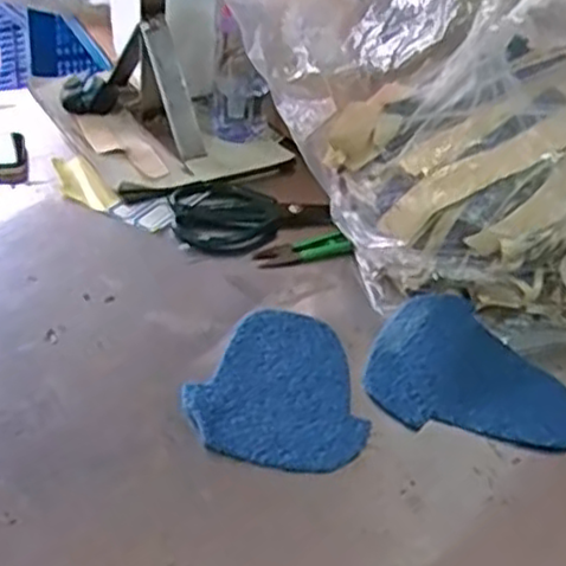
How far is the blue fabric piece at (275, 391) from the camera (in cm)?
60.9
